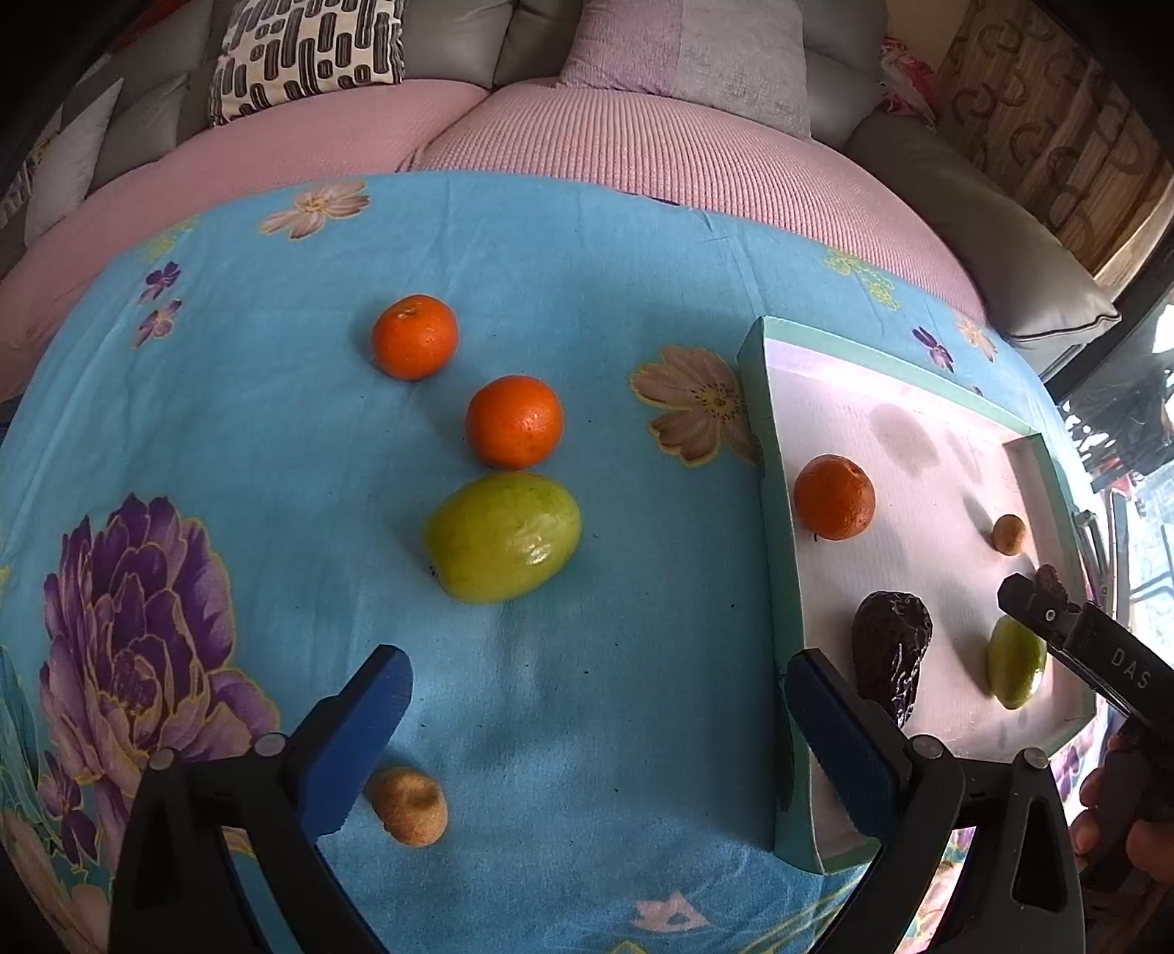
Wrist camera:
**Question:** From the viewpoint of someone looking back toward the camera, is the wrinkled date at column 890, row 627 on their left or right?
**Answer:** Left

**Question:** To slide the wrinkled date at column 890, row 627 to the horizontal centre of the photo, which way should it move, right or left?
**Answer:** Left

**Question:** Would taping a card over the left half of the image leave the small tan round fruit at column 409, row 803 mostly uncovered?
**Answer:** No

